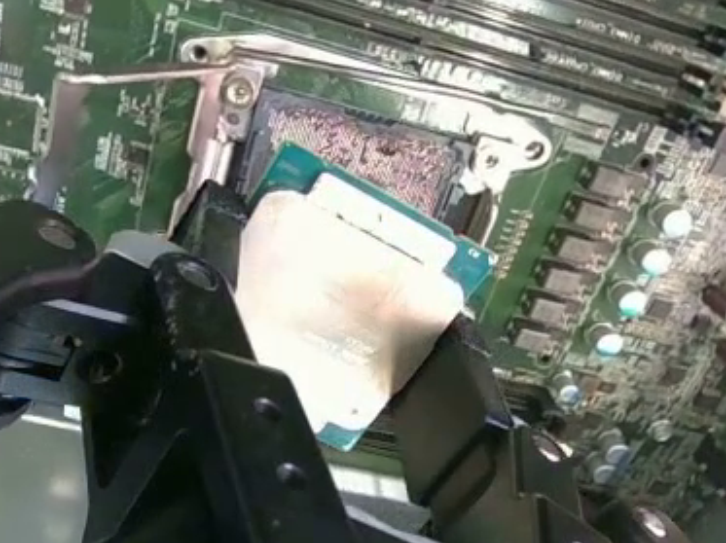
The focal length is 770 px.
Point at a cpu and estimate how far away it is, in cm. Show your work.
Location: (341, 306)
Opposite edges: (242, 252), (424, 357)
Apparent size = √((424 - 242)² + (357 - 252)²) = 210 px
Real size ≈ 4.1 cm
Distance from the camera = focal length · real size / apparent size = 770 · 4.1 / 210 = 15.0 cm
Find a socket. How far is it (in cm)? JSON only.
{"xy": [361, 152], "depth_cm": 20.9}
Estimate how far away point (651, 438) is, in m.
0.262
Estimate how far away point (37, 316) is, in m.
0.102
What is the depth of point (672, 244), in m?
0.226
